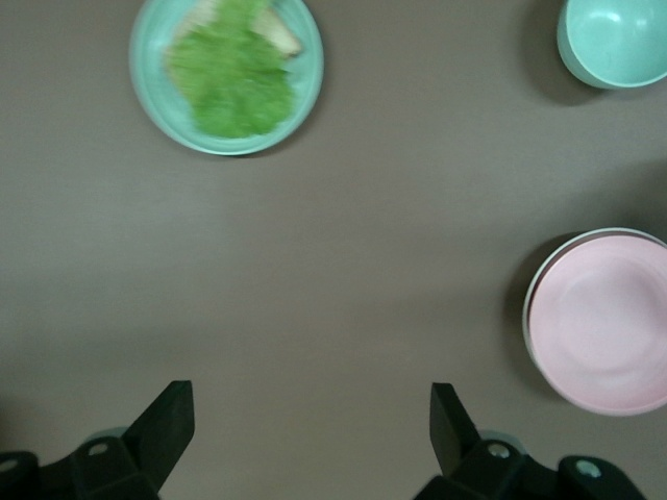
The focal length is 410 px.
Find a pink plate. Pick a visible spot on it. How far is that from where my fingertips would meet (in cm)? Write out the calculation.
Where the fingertips would meet: at (311, 407), depth ≈ 16.4 cm
Pink plate: at (596, 309), depth ≈ 46.4 cm
Ahead = object depth - fingertip depth = 46.4 - 16.4 = 30.0 cm
Right of the fingertips ≈ 31.1 cm
Down from the fingertips ≈ 0.2 cm
Total distance = √(ahead² + right² + down²) = √(30.0² + 31.1² + 0.2²) = 43.2 cm
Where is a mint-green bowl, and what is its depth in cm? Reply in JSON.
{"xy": [612, 41], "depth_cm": 44.1}
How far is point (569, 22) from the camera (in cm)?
40.6
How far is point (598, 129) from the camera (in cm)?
46.2
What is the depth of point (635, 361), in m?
0.466
